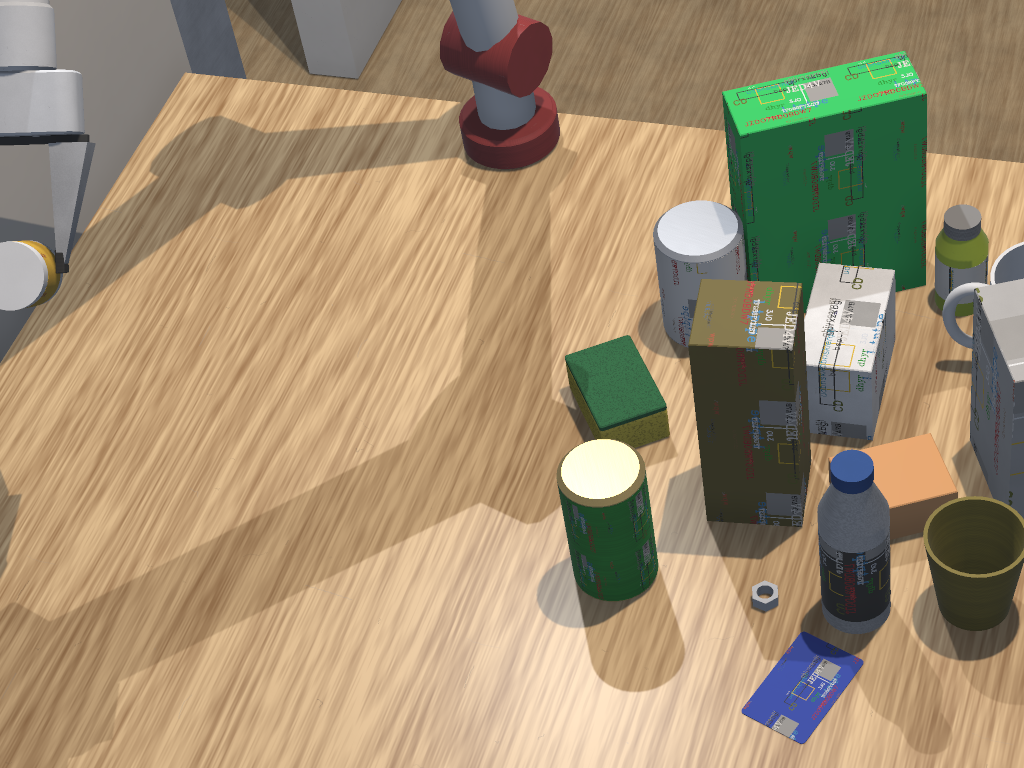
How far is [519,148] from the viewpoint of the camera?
2.02m

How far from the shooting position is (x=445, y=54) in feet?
6.51

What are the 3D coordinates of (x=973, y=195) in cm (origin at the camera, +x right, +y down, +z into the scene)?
(40.8, -16.7, 193.3)

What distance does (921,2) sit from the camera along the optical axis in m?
3.31

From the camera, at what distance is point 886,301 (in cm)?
174.5

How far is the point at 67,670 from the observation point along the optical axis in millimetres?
1703

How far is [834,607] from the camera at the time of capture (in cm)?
161.5

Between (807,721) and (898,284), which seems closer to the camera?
(807,721)

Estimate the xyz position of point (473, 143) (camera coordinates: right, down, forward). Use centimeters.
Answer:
(-3.6, -22.3, 202.9)

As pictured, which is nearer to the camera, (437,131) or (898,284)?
(898,284)

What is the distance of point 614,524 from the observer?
1607 millimetres

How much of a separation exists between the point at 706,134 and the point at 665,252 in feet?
0.95

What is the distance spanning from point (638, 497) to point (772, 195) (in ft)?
1.00

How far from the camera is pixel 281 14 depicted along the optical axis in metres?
3.51

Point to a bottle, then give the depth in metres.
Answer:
(960, 255), 1.787 metres

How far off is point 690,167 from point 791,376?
1.548 feet

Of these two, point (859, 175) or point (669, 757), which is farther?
point (859, 175)

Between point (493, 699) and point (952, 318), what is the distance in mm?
485
